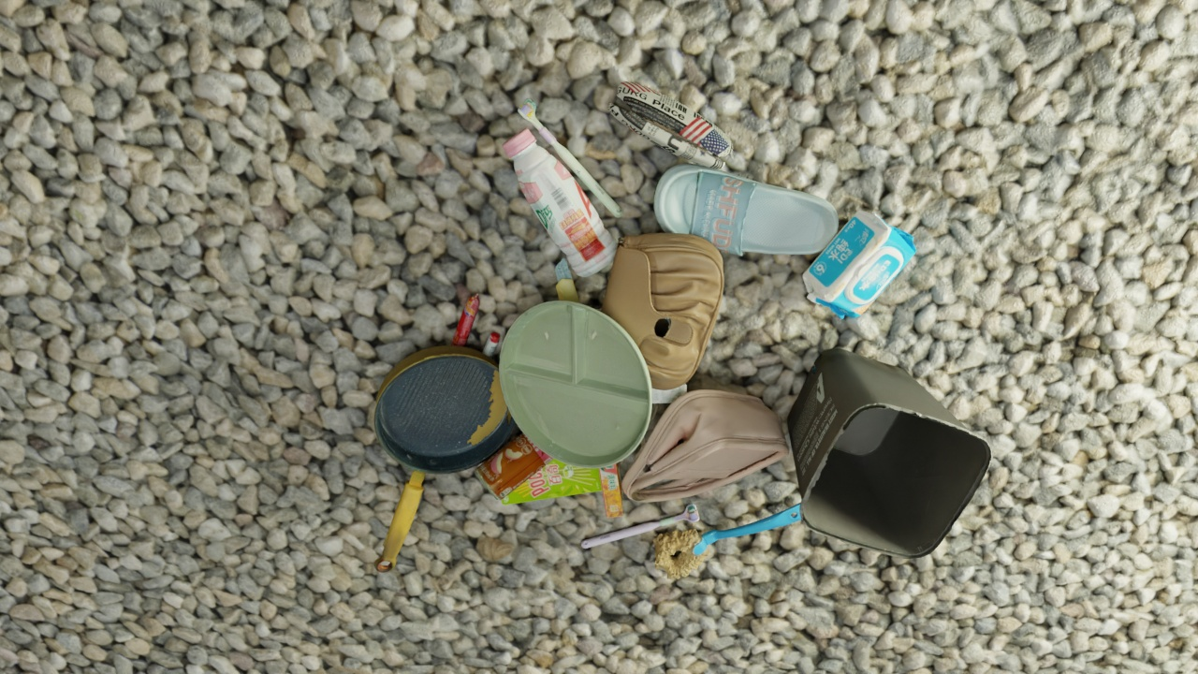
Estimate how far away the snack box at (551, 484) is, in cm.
127.7
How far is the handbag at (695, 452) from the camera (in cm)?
120.7
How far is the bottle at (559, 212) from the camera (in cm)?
109.2
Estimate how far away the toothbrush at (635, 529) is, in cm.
132.4
